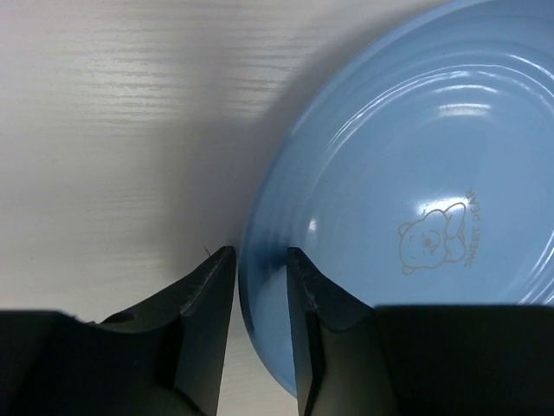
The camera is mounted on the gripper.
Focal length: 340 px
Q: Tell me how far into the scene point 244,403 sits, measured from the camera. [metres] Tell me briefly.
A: Looks like 0.189 metres.
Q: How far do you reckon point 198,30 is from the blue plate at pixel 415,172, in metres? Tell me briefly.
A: Looks like 0.104 metres.
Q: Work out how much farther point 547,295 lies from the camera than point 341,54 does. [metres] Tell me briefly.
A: Estimated 0.067 metres.
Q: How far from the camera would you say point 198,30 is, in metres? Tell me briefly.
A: It's roughly 0.115 metres from the lens.
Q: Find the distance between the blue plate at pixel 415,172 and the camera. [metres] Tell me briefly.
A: 0.148 metres.
